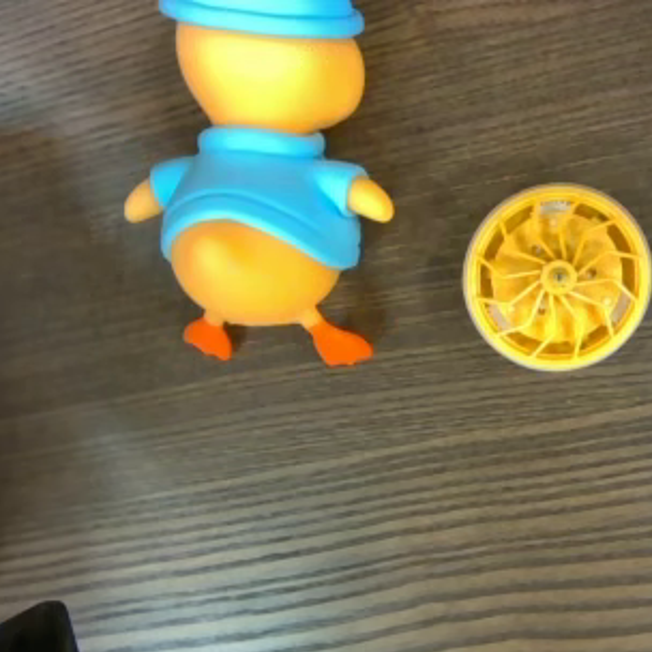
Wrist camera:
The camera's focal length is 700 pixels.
- width of the yellow disc: 2.0 inches
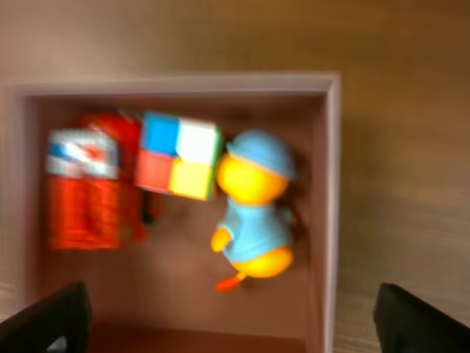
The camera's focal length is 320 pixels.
- width of the multicoloured cube at pixel (181, 141): 2.1 inches
